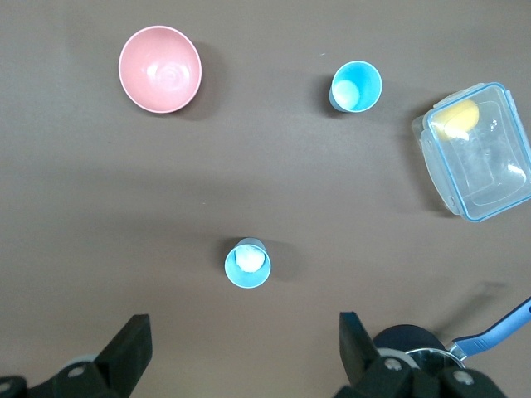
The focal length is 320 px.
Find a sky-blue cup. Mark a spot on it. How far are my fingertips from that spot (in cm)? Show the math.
Where the fingertips would meet: at (246, 317), depth ≈ 16.4 cm
Sky-blue cup: at (357, 82), depth ≈ 54.5 cm
Forward = object depth - fingertip depth = 54.5 - 16.4 = 38.1 cm
Right of the fingertips ≈ 16.4 cm
Down from the fingertips ≈ -26.1 cm
Total distance = √(forward² + right² + down²) = √(38.1² + 16.4² + (-26.1)²) = 49.0 cm
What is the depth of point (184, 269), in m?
0.617
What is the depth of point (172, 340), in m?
0.642
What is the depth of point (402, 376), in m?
0.097
